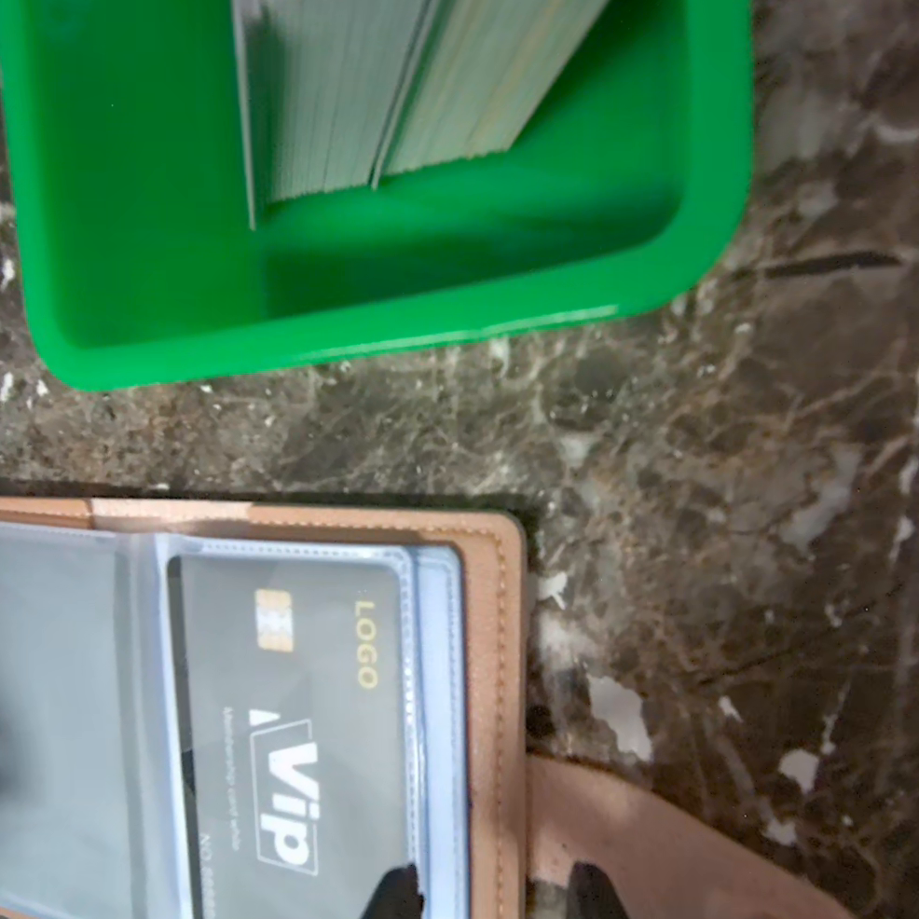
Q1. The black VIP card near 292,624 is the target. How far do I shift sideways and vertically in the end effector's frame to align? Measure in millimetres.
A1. The gripper should go 35 millimetres to the left and 22 millimetres up.

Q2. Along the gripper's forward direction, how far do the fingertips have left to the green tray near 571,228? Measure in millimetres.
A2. 49 millimetres.

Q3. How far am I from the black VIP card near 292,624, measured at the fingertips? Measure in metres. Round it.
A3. 0.06 metres from the fingertips.

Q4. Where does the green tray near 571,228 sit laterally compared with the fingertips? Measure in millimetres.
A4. Estimate: 15 millimetres to the right.

